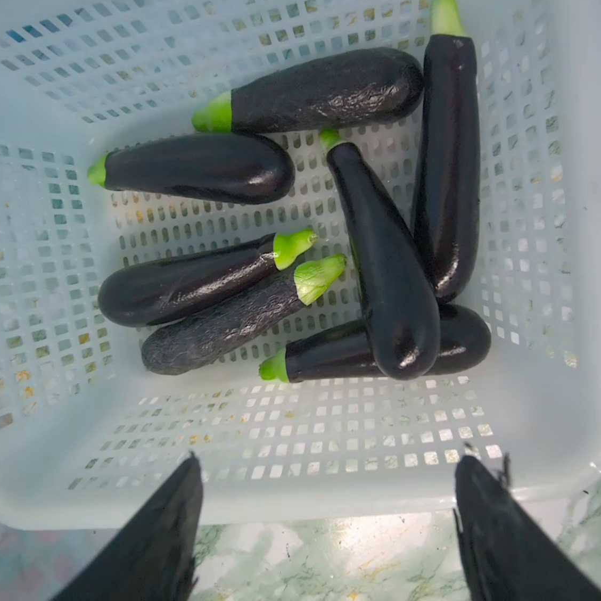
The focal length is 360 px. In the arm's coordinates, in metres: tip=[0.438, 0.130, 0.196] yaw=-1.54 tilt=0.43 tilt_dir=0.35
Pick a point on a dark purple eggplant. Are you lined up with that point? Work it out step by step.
Dark purple eggplant: pixel (445, 200)
Where the gripper would land: (349, 347)
Offset right in the image ≈ 0.056 m
Offset up in the image ≈ 0.085 m
Image right, in the arm's axes = (cos(yaw), sin(yaw)) = (cos(-1.54), sin(-1.54)) = (0.031, -1.000)
Image up, in the arm's axes = (-sin(yaw), cos(yaw)) = (1.000, 0.031)
Move = offset right · image right + offset up · image up = 0.056 · (0.031, -1.000) + 0.085 · (1.000, 0.031) = (0.087, -0.053) m
Target = tip + move = (0.438, 0.130) + (0.087, -0.053) = (0.525, 0.077) m
Length of the move = √(0.087² + (-0.053)²) = 0.102 m
Lined up (within 0.02 m)? 0.102 ≥ 0.02, so no
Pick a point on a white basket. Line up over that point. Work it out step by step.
White basket: pixel (70, 60)
Where the gripper would land: (349, 347)
Offset right in the image ≈ -0.164 m
Offset up in the image ≈ 0.158 m
Image right, in the arm's axes = (cos(yaw), sin(yaw)) = (cos(-1.54), sin(-1.54)) = (0.031, -1.000)
Image up, in the arm's axes = (-sin(yaw), cos(yaw)) = (1.000, 0.031)
Move = offset right · image right + offset up · image up = -0.164 · (0.031, -1.000) + 0.158 · (1.000, 0.031) = (0.153, 0.169) m
Target = tip + move = (0.438, 0.130) + (0.153, 0.169) = (0.591, 0.299) m
Length of the move = √(0.153² + 0.169²) = 0.228 m
Lined up to begin with (within 0.02 m)? 0.228 ≥ 0.02, so no
